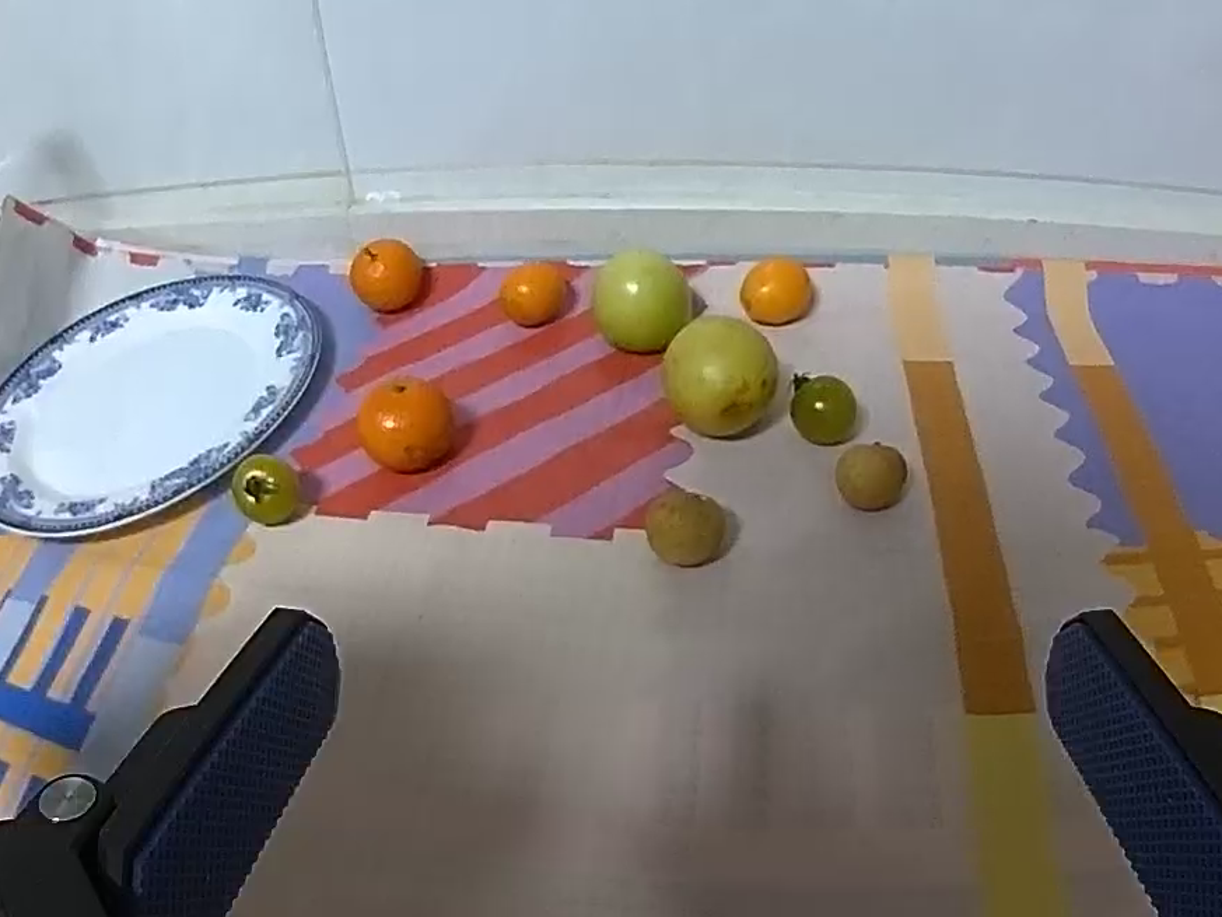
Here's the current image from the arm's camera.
If the green fruit near x=645, y=301 rolls and bumps the orange near x=403, y=422, does the orange near x=403, y=422 get pushed left or right as the camera sees it?
Answer:
left
If the orange near x=403, y=422 gets towed away from the middle of the image, which side goes first, right or left?
Answer:
left
